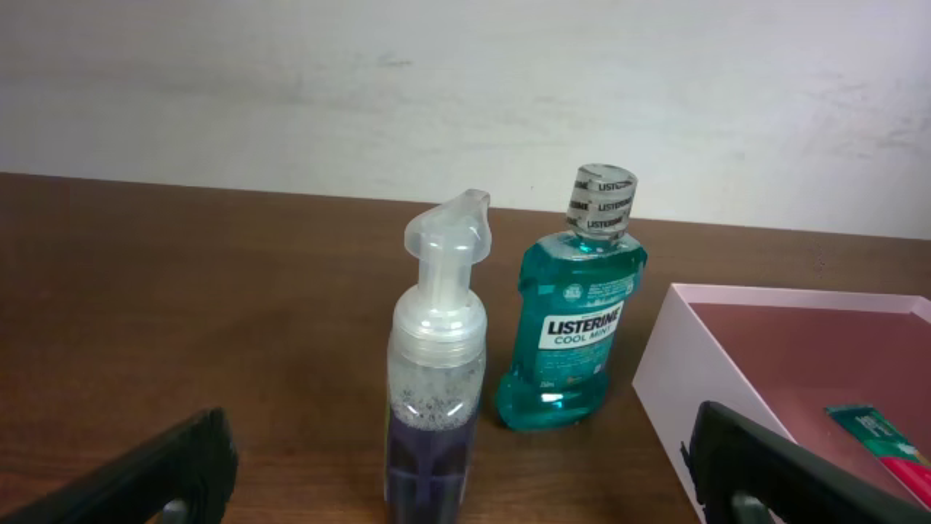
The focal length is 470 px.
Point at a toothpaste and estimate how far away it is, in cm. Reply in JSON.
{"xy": [861, 419], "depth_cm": 33.6}
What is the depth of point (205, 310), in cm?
38.9
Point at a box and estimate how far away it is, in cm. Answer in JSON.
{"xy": [783, 354], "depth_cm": 34.8}
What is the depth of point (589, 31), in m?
0.531
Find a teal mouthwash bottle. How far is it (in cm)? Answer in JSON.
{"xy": [584, 262], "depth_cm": 24.7}
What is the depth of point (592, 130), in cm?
58.8
